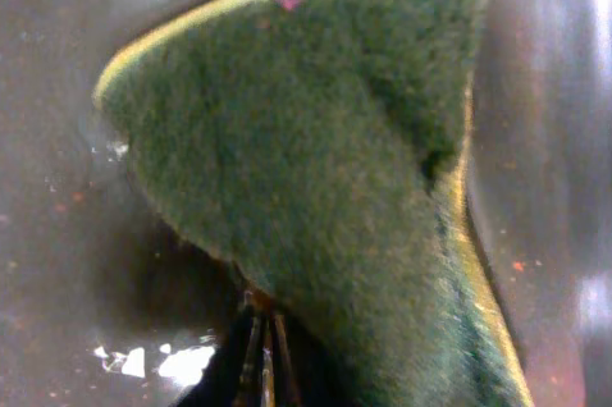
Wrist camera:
<question>How much lateral travel brings the tool tip in line with the sponge?</question>
<answer>4 mm right</answer>
<question>In the camera's picture, would you move the gripper up or down to point at the sponge?</question>
<answer>Up</answer>
<question>Looking down the gripper's axis, how far ahead of the tips is the sponge?</question>
<answer>13 mm</answer>
